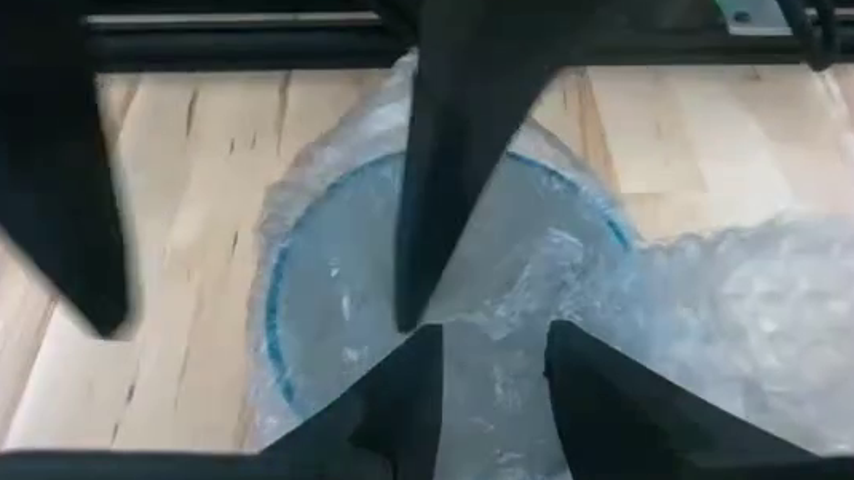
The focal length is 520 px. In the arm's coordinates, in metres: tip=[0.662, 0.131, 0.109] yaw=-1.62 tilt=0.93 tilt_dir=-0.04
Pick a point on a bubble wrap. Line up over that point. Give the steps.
Bubble wrap: at (781, 313)
Where the gripper would land: (477, 451)
Offset right in the picture ≈ 0.138 m
Offset up in the picture ≈ 0.060 m
Picture right, in the arm's axes = (cos(yaw), sin(yaw)) = (cos(-1.62), sin(-1.62)) = (-0.049, -0.999)
Picture up, in the arm's axes = (-sin(yaw), cos(yaw)) = (0.999, -0.049)
Move = offset right × picture right + offset up × picture up = 0.138 × (-0.049, -0.999) + 0.060 × (0.999, -0.049) = (0.053, -0.141) m
Target = tip + move = (0.662, 0.131) + (0.053, -0.141) = (0.715, -0.010) m
Distance to move = √(0.053² + (-0.141)²) = 0.151 m
Lined up to begin with (within 0.02 m)? 0.151 ≥ 0.02, so no
